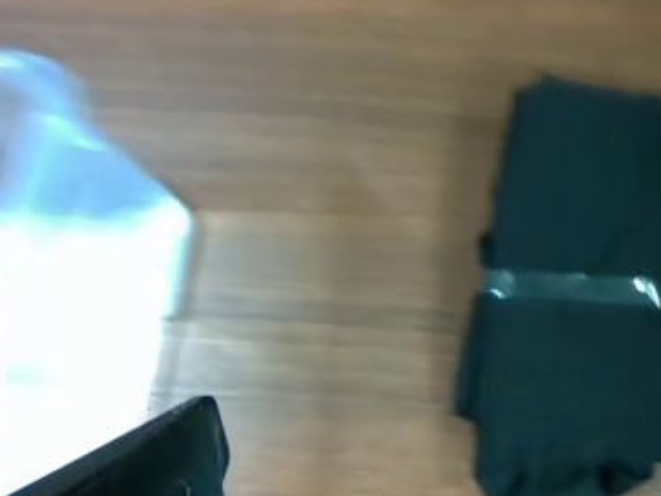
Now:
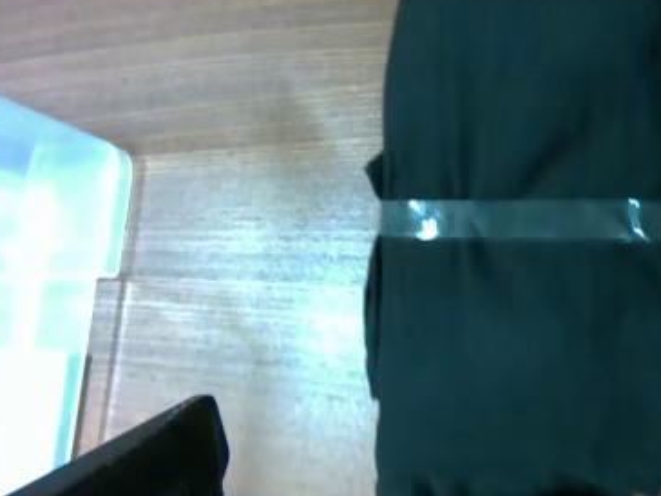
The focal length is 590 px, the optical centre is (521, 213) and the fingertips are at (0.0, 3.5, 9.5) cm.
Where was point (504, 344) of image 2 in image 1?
[578, 369]
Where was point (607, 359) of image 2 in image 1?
[640, 380]
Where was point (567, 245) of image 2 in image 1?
[616, 306]
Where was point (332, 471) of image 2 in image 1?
[394, 477]
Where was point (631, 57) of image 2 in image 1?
[654, 191]
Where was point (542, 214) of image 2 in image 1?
[601, 285]
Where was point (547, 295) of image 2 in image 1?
[605, 338]
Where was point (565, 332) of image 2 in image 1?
[616, 362]
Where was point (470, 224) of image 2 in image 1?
[556, 289]
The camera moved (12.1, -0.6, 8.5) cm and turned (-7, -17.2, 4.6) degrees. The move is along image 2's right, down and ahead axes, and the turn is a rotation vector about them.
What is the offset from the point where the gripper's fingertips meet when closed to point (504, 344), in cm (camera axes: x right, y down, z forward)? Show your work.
Match in image 1: (578, 369)
Lens distortion: small
Without the rotation = (578, 369) rotated by (7, 17.2, -4.6) degrees = (775, 290)
Parallax in x = 775 - 504 = 271 px
Pixels from centre = 775 - 521 = 254 px
Depth = (focal length * move right - pixels from centre * move ahead) / parallax = (590 * 12.1 - 254 * 8.5) / 271 = (7139 - 2159) / 271 = 4980 / 271 = 18.4 cm
Right of the camera = (x - centre x) * depth / focal length = (504 - 521) * 18.4 / 590 = -0.5 cm
Down from the camera = (y - centre y) * depth / focal length = (344 - 213) * 18.4 / 590 = 4.1 cm
Offset = (right, down, depth) - fingertips = (-0.5, 4.1, 18.4) - (0.0, 3.5, 9.5) = (-0.5, 0.6, 8.9) cm
Between the fingers? no
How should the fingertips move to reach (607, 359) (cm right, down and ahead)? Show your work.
Match in image 1: (640, 380)
Lens distortion: small
Without the rotation = (640, 380) rotated by (7, 17.2, -4.6) degrees = (848, 300)
Parallax in x = 848 - 607 = 241 px
Pixels from centre = 848 - 521 = 327 px
Depth = (focal length * move right - pixels from centre * move ahead) / parallax = (590 * 12.1 - 327 * 8.5) / 241 = (7139 - 2779.5) / 241 = 4359.5 / 241 = 18.1 cm
Right of the camera = (x - centre x) * depth / focal length = (607 - 521) * 18.1 / 590 = 2.6 cm
Down from the camera = (y - centre y) * depth / focal length = (359 - 213) * 18.1 / 590 = 4.5 cm
Offset = (right, down, depth) - fingertips = (2.6, 4.5, 18.1) - (0.0, 3.5, 9.5) = (2.6, 1.0, 8.6) cm
Between the fingers? no
